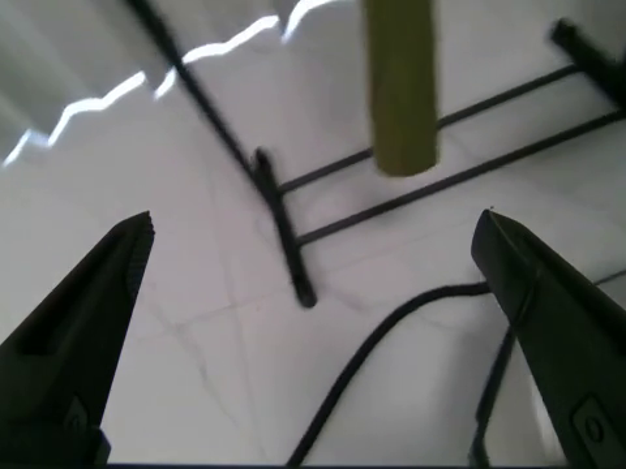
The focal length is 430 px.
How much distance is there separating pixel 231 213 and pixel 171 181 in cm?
21.5

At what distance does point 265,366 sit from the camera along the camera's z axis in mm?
800

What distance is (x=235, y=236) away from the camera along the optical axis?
3.118 feet

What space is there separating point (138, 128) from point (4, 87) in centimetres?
39.0

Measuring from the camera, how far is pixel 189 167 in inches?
42.48

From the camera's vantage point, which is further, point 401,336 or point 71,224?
point 71,224

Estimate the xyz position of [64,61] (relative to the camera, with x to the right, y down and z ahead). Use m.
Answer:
(-0.718, -0.501, 1.172)

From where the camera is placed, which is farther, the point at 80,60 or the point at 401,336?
the point at 80,60

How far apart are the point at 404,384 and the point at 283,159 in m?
0.567

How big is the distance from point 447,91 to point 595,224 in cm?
41.7

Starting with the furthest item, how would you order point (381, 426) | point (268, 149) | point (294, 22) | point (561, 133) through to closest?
point (294, 22)
point (268, 149)
point (561, 133)
point (381, 426)

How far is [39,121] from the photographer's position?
1.237 m

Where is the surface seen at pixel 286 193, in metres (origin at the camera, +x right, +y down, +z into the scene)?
(-0.062, -0.093, 0.970)

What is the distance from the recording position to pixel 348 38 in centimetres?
115.8

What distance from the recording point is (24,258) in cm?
106.9

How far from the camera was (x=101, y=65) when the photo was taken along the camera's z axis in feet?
4.000

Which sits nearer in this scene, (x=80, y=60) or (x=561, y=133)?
(x=561, y=133)

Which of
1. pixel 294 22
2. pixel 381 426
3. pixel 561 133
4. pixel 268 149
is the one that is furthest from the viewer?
pixel 294 22

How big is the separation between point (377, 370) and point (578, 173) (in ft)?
1.745

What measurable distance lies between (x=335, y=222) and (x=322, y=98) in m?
0.364

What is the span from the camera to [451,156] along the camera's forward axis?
3.014 ft

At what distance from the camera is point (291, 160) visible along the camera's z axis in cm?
101.2

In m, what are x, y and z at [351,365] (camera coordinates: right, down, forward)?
(0.067, 0.234, 0.766)
